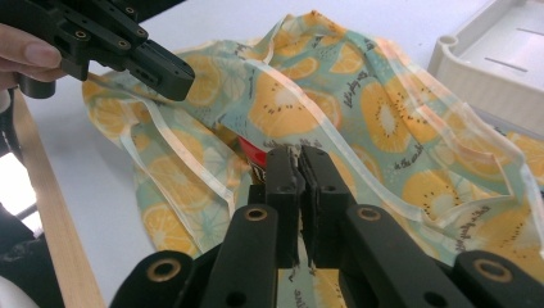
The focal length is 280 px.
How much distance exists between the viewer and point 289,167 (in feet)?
0.306

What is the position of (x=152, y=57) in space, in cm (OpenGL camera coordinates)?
(-7.9, 6.3, -18.2)

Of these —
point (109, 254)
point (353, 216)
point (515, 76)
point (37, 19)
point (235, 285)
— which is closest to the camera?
point (235, 285)

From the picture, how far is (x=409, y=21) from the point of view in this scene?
13.08 inches

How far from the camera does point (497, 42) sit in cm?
27.9

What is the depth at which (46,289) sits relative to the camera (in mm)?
311

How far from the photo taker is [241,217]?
0.228 ft

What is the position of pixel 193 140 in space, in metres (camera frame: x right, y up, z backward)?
(-0.058, 0.010, -0.206)

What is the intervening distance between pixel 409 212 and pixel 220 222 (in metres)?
0.116

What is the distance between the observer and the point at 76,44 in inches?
6.50

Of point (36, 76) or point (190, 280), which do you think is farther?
point (36, 76)

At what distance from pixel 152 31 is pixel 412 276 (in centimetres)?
46.2

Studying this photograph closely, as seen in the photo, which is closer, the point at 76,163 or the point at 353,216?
the point at 353,216

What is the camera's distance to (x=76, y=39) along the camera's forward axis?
0.535ft

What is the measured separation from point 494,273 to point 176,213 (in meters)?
0.176

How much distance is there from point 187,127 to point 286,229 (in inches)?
6.11

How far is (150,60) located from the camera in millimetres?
182

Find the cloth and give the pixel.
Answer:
(385, 116)
